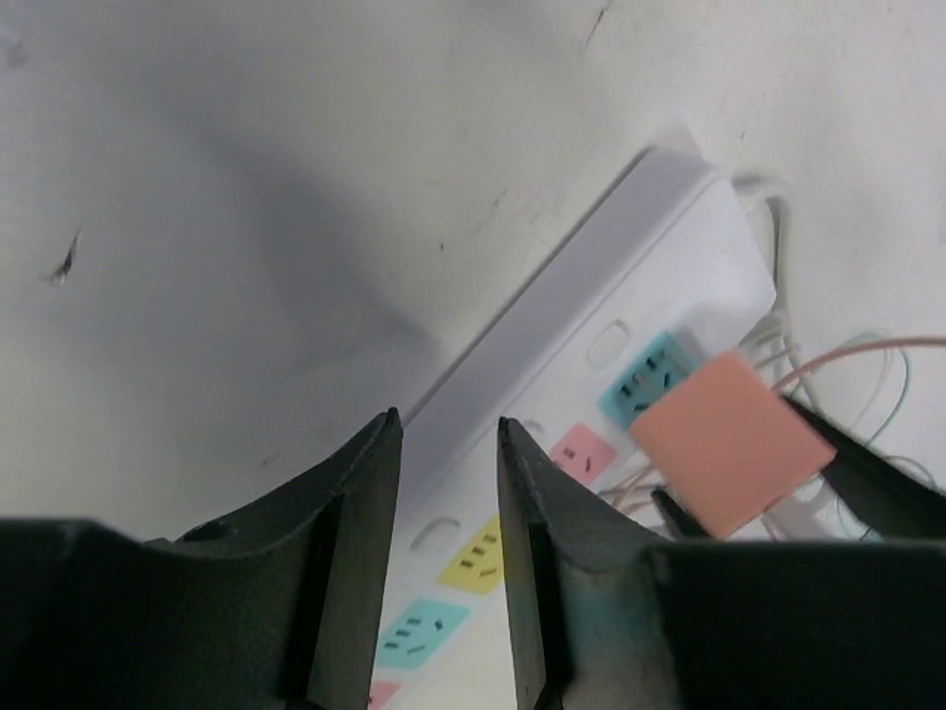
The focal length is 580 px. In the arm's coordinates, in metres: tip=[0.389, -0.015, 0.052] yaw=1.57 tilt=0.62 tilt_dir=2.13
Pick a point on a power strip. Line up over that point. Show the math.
Power strip: at (658, 284)
Going straight down, the gripper lands at: (386, 355)
Gap right in the picture ≈ 0.077 m
Gap up in the picture ≈ 0.019 m
Picture right, in the arm's axes = (cos(yaw), sin(yaw)) = (cos(1.57), sin(1.57)) = (0.001, 1.000)
Picture up, in the arm's axes = (-sin(yaw), cos(yaw)) = (-1.000, 0.001)
Move = gap right × picture right + gap up × picture up = 0.077 × (0.001, 1.000) + 0.019 × (-1.000, 0.001) = (-0.019, 0.077) m
Target = tip + move = (0.389, -0.015) + (-0.019, 0.077) = (0.370, 0.062) m
Distance to move = √((-0.019)² + 0.077²) = 0.079 m
Lined up before moving (within 0.02 m)? 0.079 ≥ 0.02, so no
